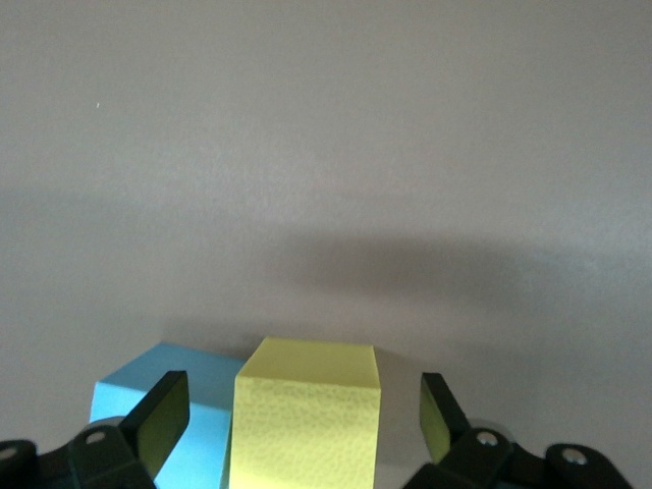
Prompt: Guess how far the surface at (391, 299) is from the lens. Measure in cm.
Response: About 21.8cm.

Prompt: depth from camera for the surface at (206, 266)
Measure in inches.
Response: About 8.7in.

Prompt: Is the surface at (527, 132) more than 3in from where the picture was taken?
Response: yep

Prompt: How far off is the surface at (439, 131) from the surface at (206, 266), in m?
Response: About 0.148m, straight-line.

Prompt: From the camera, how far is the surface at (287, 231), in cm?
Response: 21.8cm from the camera.

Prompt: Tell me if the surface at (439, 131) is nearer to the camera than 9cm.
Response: nope

